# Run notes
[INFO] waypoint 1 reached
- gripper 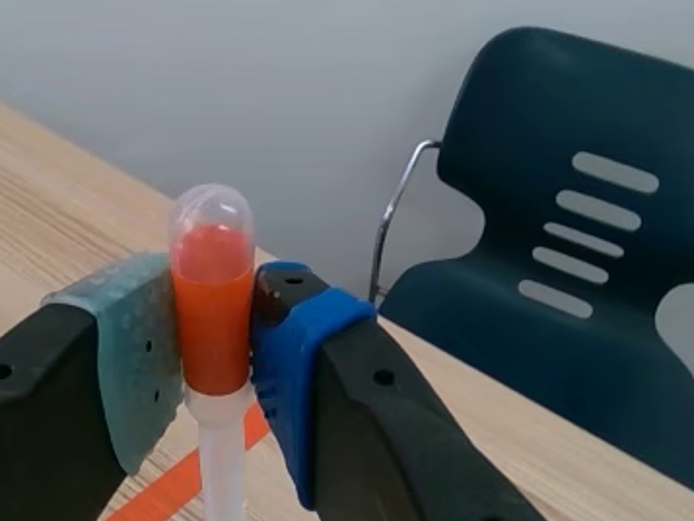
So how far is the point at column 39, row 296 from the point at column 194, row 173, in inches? 28.0 in
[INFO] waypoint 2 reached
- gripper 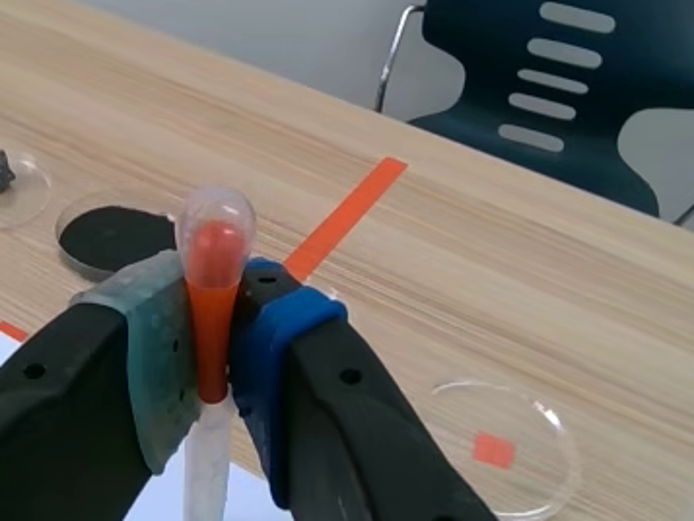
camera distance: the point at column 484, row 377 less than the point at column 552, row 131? yep
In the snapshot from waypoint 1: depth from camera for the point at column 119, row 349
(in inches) 3.6 in
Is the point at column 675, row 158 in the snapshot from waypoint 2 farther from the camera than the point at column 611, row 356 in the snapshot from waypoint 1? yep
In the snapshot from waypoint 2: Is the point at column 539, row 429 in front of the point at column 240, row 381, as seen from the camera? nope
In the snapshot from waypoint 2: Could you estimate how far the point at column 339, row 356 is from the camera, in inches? 3.6 in
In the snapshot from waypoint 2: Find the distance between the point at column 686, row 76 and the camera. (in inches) 44.1 in
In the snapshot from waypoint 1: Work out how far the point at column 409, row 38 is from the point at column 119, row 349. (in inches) 39.8 in
